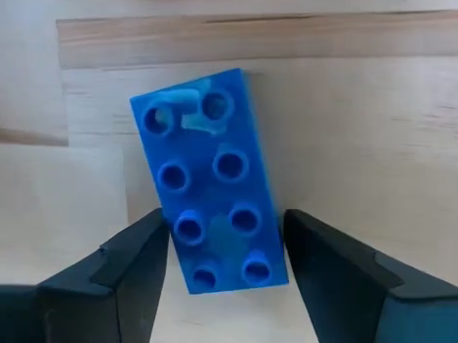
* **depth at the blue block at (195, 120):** 8.3 centimetres
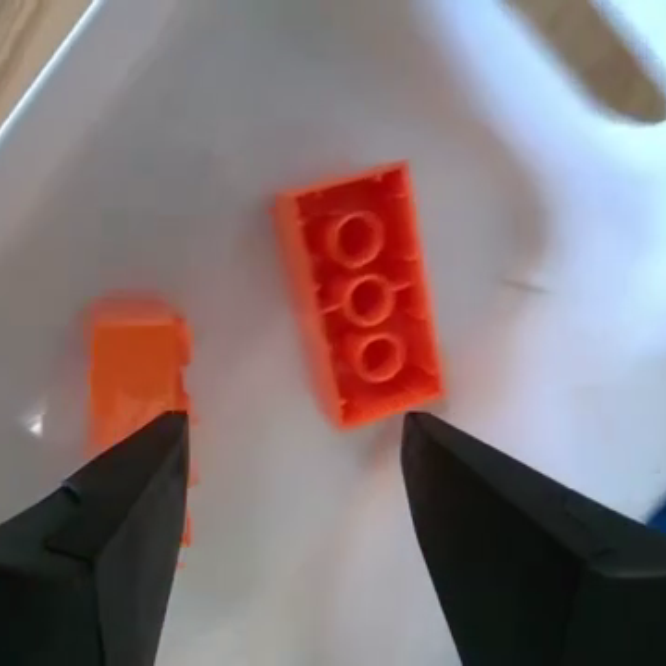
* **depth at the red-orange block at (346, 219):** 14.8 centimetres
